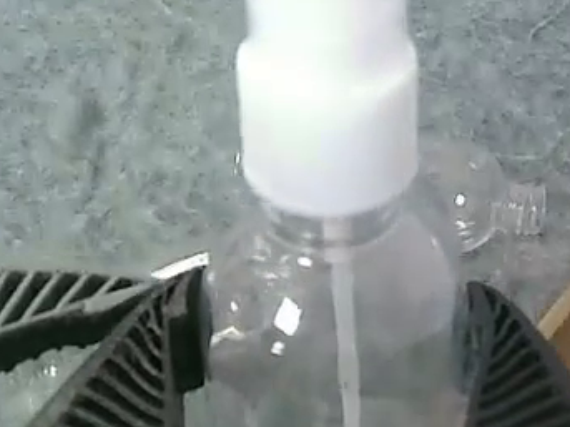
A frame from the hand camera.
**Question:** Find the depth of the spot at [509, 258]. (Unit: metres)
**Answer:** 0.291 m

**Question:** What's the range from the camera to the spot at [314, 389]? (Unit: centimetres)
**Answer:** 12.0 cm

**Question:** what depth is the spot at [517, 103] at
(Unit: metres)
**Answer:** 0.316 m

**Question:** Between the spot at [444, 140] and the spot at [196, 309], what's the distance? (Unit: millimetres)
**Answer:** 214 mm

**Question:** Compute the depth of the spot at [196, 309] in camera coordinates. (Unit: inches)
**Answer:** 4.9 in

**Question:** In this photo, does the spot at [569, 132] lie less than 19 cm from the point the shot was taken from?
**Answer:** No

